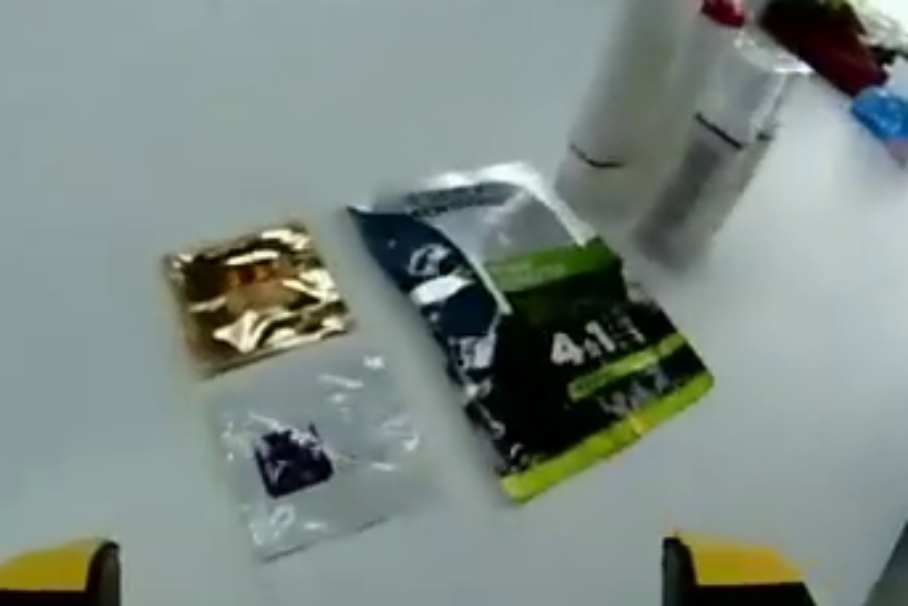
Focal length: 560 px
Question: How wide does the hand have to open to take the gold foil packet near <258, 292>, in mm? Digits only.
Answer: 63

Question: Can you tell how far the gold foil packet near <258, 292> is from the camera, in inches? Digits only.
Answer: 8.8

